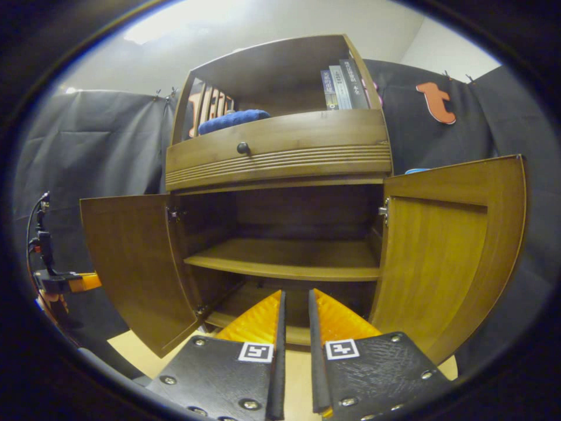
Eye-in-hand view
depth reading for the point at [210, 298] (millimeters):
556
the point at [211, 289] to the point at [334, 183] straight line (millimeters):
558
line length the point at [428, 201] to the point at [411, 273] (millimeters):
106
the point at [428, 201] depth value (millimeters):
145
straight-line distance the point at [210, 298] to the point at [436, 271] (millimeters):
652
